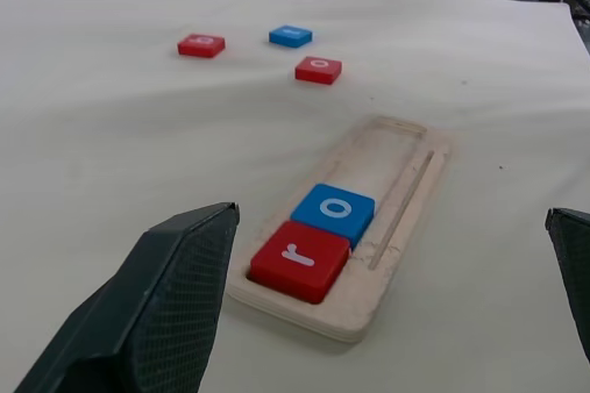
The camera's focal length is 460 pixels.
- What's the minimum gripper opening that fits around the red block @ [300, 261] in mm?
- 29 mm
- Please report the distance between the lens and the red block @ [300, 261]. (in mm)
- 162 mm
